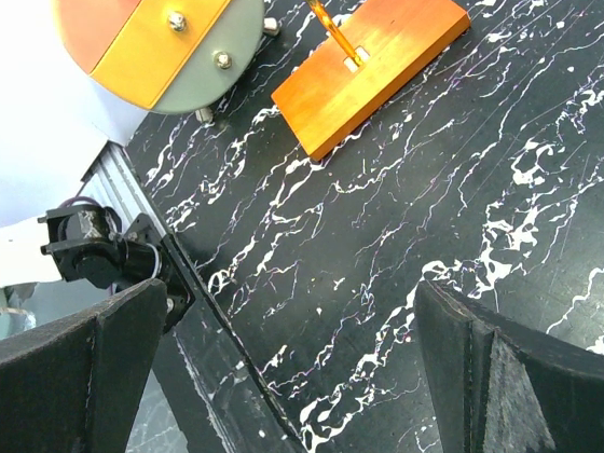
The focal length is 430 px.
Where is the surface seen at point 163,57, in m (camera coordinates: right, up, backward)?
(-0.165, 0.201, -0.514)

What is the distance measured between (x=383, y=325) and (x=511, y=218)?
0.145m

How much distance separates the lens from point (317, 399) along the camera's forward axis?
40.2 cm

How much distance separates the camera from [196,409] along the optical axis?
1.591ft

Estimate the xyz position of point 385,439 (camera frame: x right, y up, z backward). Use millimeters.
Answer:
(72, -182, -355)

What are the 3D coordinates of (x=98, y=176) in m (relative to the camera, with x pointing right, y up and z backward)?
(-0.370, 0.091, -0.781)

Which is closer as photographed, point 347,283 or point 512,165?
point 512,165

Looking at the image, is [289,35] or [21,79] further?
[21,79]

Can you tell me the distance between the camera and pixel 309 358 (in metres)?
0.420

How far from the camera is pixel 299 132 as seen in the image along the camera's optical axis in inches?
19.33

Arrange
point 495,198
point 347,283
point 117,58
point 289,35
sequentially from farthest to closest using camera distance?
1. point 289,35
2. point 117,58
3. point 347,283
4. point 495,198

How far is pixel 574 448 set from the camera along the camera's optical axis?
2.46 inches

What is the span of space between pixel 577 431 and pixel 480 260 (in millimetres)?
314

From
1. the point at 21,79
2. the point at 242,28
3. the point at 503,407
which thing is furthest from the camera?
the point at 21,79

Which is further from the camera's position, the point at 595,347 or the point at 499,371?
the point at 595,347

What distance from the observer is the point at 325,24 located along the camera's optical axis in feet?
1.383

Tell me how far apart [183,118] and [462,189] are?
0.463 m

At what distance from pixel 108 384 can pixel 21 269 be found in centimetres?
44.6

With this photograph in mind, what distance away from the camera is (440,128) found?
0.413 meters

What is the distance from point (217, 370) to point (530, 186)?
37.6 cm

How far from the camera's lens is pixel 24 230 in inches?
18.70

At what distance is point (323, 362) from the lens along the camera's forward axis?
410mm

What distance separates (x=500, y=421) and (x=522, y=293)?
0.917 feet
